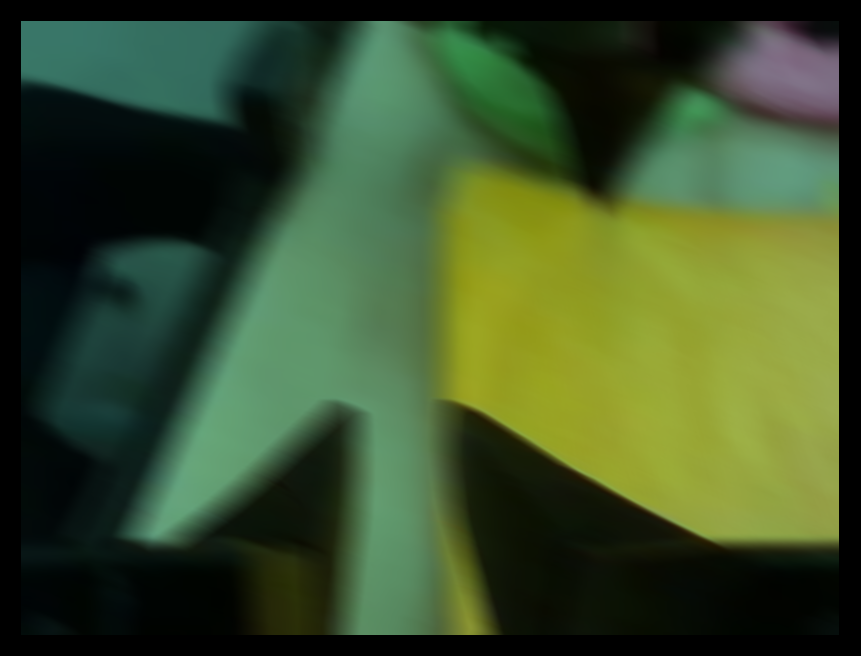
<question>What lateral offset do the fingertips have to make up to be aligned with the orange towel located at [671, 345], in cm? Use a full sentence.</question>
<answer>Compared with the fingertips, the orange towel located at [671, 345] sits off to the side by 12.7cm right.</answer>
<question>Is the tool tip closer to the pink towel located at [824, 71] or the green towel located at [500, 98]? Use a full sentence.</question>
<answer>Of the pink towel located at [824, 71] and the green towel located at [500, 98], the one the claw is nearest to is the green towel.</answer>
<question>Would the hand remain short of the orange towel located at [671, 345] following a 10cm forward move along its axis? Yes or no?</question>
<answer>Yes</answer>
